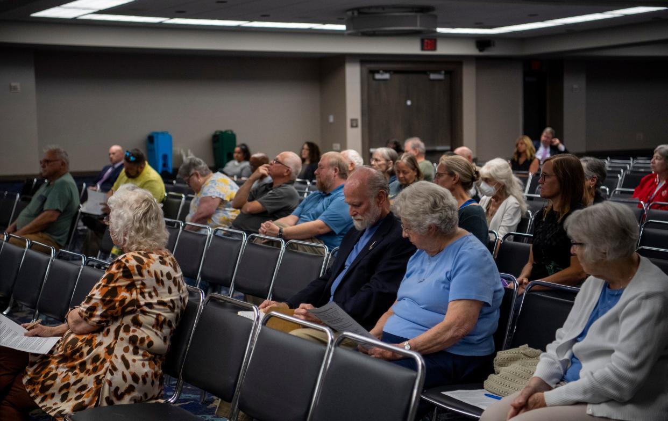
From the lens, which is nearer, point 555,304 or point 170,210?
point 555,304

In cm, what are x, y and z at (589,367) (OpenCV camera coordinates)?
(84, 52, 233)

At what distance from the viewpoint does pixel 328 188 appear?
513 cm

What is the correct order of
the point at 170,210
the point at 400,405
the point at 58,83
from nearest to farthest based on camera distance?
the point at 400,405, the point at 170,210, the point at 58,83

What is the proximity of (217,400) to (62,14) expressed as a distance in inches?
292

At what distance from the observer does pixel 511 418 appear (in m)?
2.36

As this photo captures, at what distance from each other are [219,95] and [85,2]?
16.5ft

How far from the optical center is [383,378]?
2.18m

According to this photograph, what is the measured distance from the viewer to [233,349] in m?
2.75

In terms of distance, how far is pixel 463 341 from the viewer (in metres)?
2.89

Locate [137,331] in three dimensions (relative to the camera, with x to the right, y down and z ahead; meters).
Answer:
(-0.82, 0.50, 2.96)

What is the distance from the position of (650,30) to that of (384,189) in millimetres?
10583

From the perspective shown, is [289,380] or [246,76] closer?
[289,380]

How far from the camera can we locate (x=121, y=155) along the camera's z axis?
9.59 meters

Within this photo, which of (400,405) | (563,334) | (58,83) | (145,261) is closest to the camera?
(400,405)

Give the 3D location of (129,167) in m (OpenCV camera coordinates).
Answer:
(-2.16, -0.46, 7.49)

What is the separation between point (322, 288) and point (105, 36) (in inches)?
337

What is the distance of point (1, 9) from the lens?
8.64 m

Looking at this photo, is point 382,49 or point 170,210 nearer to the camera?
point 170,210

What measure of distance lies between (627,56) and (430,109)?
18.3 ft

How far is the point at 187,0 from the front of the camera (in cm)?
894

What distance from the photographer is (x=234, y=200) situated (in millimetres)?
6137

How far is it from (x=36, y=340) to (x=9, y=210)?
16.5 feet
